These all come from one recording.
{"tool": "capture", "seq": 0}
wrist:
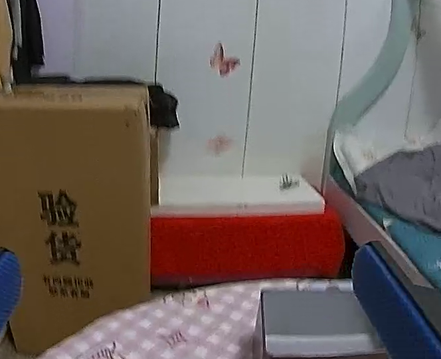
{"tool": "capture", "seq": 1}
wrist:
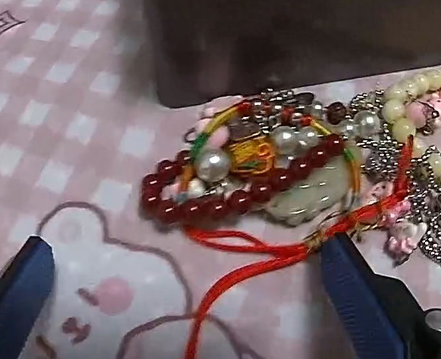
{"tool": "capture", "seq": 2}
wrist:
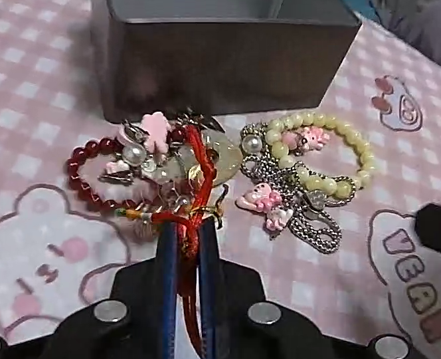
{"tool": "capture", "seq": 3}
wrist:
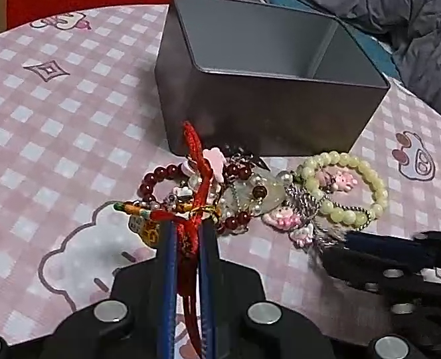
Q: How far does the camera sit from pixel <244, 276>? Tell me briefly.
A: I'd say 0.10 metres.
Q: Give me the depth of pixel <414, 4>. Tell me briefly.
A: Its depth is about 1.02 metres.
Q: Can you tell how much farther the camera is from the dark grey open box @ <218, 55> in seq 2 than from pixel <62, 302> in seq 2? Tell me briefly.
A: 0.04 metres.
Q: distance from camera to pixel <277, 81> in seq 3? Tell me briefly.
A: The depth is 0.23 metres.
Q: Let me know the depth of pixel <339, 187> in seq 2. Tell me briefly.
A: About 0.22 metres from the camera.
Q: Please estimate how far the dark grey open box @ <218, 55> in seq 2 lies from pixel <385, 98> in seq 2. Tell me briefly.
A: 0.16 metres
